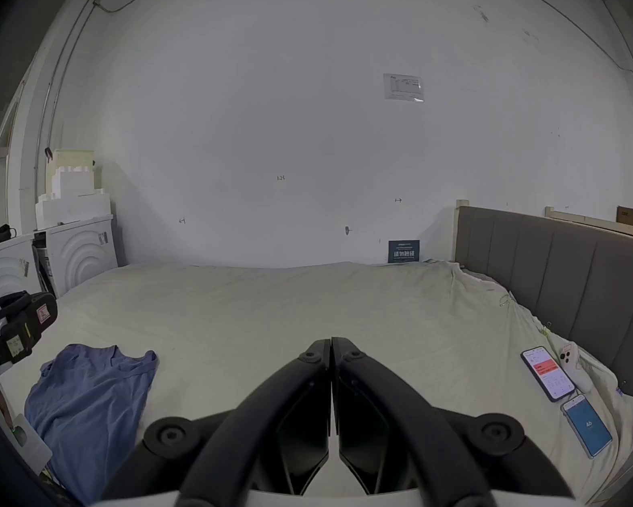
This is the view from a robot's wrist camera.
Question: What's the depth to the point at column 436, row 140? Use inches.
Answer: About 40.1 in.

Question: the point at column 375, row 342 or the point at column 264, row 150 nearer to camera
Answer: The point at column 375, row 342.

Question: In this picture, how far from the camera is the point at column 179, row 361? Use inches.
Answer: About 18.0 in.

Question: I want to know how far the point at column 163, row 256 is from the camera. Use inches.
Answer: About 51.8 in.

